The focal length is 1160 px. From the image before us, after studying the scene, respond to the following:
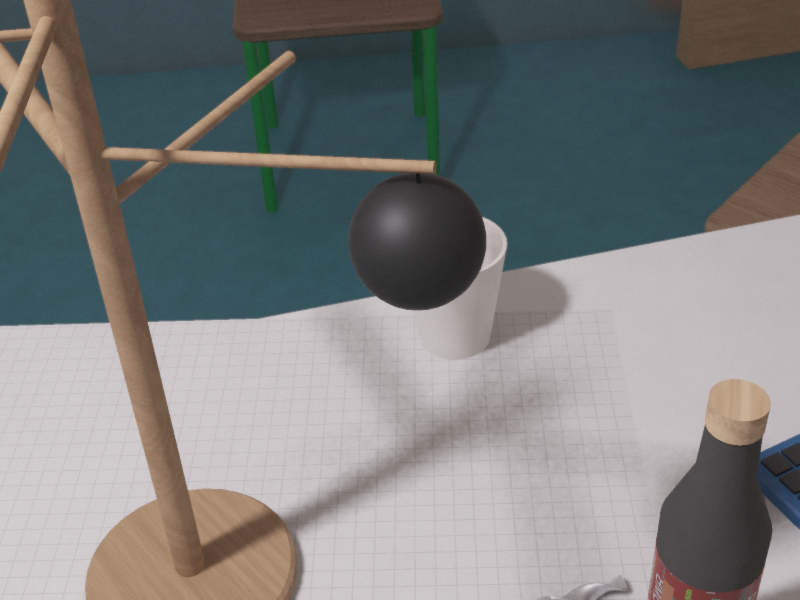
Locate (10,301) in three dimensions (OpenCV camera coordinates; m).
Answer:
(-0.830, 0.003, 2.463)

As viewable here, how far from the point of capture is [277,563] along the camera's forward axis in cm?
78.0

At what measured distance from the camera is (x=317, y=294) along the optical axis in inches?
95.87

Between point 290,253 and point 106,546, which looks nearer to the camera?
point 106,546

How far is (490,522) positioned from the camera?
0.817 metres

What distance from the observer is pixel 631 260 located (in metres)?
1.044

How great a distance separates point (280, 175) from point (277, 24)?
0.484 metres

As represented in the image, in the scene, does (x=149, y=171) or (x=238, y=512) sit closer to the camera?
(x=149, y=171)

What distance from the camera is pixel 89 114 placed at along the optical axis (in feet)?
1.823

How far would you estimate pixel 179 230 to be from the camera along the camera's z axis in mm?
2638

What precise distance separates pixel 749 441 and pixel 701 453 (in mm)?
31

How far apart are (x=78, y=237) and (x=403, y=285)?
2229 mm

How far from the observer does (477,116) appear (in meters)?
2.972

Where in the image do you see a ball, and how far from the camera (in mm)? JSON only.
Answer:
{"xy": [417, 241], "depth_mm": 526}

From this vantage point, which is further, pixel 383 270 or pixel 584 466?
pixel 584 466

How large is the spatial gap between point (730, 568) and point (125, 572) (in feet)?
1.310

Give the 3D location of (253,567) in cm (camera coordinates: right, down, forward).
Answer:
(-9.9, 18.0, 77.8)

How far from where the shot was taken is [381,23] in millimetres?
2394
